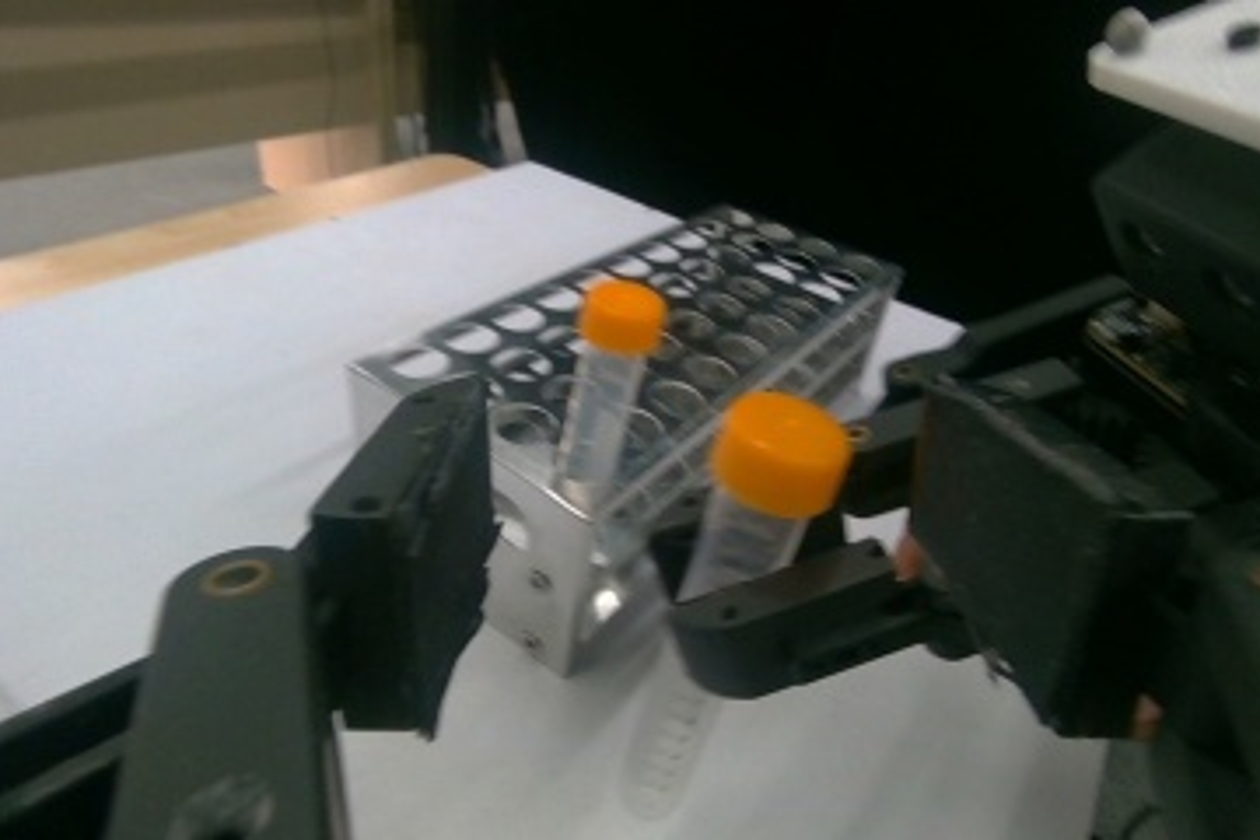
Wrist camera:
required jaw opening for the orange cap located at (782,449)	2.0 centimeters
